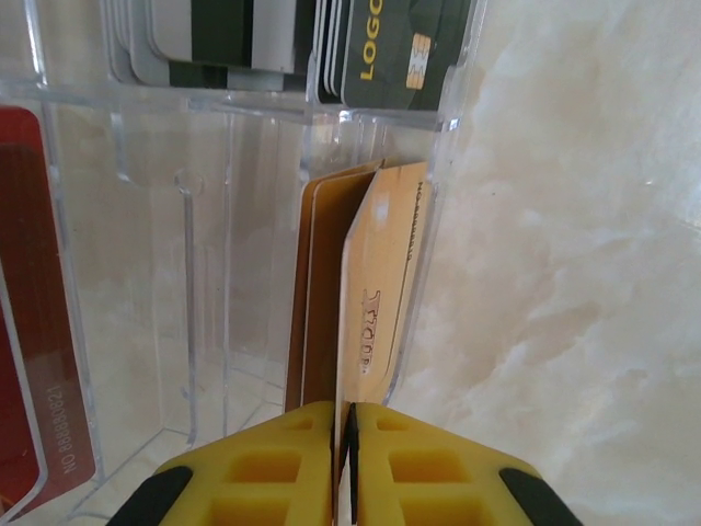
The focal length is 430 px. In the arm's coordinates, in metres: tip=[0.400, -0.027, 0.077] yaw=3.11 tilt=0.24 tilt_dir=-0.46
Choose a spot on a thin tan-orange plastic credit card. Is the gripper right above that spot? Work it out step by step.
Thin tan-orange plastic credit card: at (378, 285)
Going straight down, the gripper lands at: (368, 355)
Gap right in the picture: about 0.002 m
Gap up in the picture: about 0.021 m
Picture right, in the arm's axes = (cos(yaw), sin(yaw)) = (cos(3.11), sin(3.11)) = (-1.000, 0.032)
Picture up, in the arm's axes = (-sin(yaw), cos(yaw)) = (-0.032, -1.000)
Move = gap right * picture right + gap up * picture up = 0.002 * (-1.000, 0.032) + 0.021 * (-0.032, -1.000) = (-0.003, -0.021) m
New position = tip + move = (0.400, -0.027) + (-0.003, -0.021) = (0.397, -0.048) m
Distance to move = sqrt((-0.003)^2 + (-0.021)^2) = 0.021 m
Lined up (within 0.02 m)? 0.021 >= 0.02, so no
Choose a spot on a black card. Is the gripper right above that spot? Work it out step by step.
Black card: at (383, 45)
Going straight down, the gripper lands at: (368, 355)
Gap right in the picture: about 0.003 m
Gap up in the picture: about 0.075 m
Picture right, in the arm's axes = (cos(yaw), sin(yaw)) = (cos(3.11), sin(3.11)) = (-1.000, 0.032)
Picture up, in the arm's axes = (-sin(yaw), cos(yaw)) = (-0.032, -1.000)
Move = gap right * picture right + gap up * picture up = 0.003 * (-1.000, 0.032) + 0.075 * (-0.032, -1.000) = (-0.005, -0.075) m
New position = tip + move = (0.400, -0.027) + (-0.005, -0.075) = (0.395, -0.102) m
Distance to move = sqrt((-0.005)^2 + (-0.075)^2) = 0.075 m
Lined up (within 0.02 m)? 0.075 >= 0.02, so no
